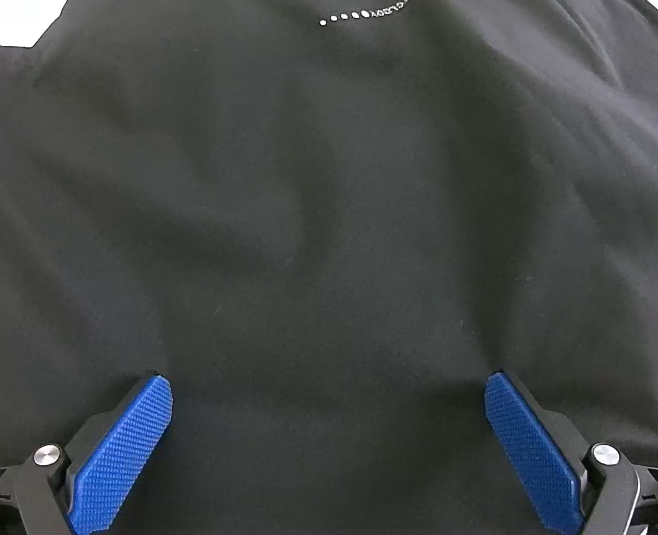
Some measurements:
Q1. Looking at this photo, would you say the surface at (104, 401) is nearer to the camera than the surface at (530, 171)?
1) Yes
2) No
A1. 1

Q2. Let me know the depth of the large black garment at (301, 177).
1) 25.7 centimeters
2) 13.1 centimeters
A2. 2

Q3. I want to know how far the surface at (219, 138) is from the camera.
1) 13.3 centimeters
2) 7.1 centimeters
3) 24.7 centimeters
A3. 1

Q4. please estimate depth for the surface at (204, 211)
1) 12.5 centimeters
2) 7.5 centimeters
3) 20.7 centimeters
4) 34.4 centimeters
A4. 1

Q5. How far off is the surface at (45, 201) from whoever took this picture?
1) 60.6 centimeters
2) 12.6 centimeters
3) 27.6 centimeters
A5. 2

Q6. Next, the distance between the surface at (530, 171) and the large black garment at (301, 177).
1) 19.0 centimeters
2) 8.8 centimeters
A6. 2

